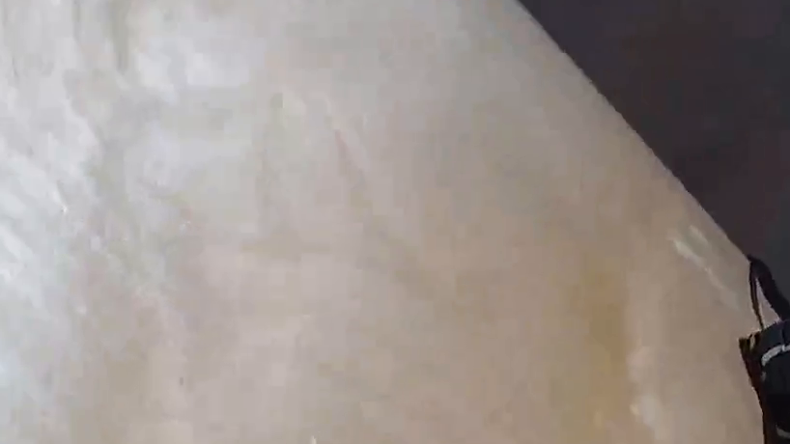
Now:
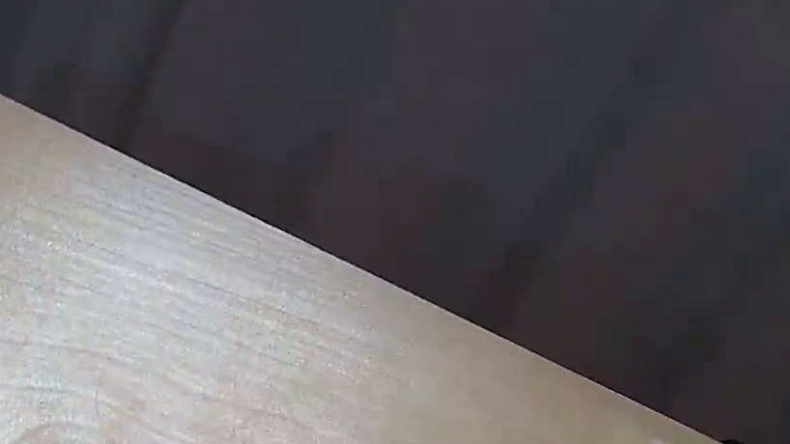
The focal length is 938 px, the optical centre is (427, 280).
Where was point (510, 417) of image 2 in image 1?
[577, 149]
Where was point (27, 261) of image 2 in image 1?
out of view
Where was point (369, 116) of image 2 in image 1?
out of view
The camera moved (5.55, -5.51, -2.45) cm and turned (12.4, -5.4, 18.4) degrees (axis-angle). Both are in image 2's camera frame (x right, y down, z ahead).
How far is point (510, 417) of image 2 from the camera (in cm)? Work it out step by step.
In image 1: (577, 149)
Lens distortion: small
With the camera's turn undone = (577, 149) rotated by (-12.4, 5.4, -18.4) degrees = (648, 294)
Disparity in x = 648 - 510 = 138 px
Pixels from centre = 648 - 427 = 221 px
Depth = (focal length × move right - pixels from centre × move ahead) / disparity = (938 × 5.55 - 221 × (-2.45)) / 138 = (5205.9 - (-541.45)) / 138 = 5747.35 / 138 = 41.6 cm
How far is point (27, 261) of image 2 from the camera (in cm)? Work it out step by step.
In image 1: out of view, so can't triangulate
Estimated depth ≈ 34.9 cm
